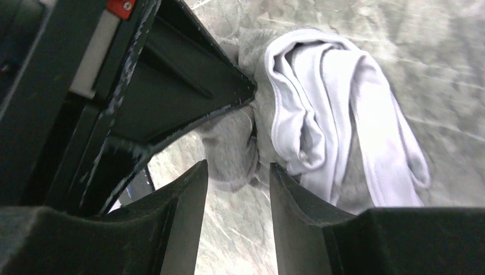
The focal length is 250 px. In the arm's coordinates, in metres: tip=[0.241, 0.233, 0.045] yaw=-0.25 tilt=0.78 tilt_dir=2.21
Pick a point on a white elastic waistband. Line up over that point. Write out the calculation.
White elastic waistband: pixel (320, 97)
Where the gripper would land: (243, 163)
Gap right in the picture ≈ 0.041 m
Gap up in the picture ≈ 0.047 m
Picture right, in the arm's axes = (cos(yaw), sin(yaw)) = (cos(-0.25), sin(-0.25)) = (0.969, -0.247)
Picture up, in the arm's axes = (-sin(yaw), cos(yaw)) = (0.247, 0.969)
Move = gap right × picture right + gap up × picture up = 0.041 × (0.969, -0.247) + 0.047 × (0.247, 0.969) = (0.051, 0.035) m
New position = tip + move = (0.241, 0.233) + (0.051, 0.035) = (0.292, 0.268) m
Length of the move = √(0.051² + 0.035²) = 0.062 m
Lined up before moving (within 0.02 m)? 0.062 ≥ 0.02, so no
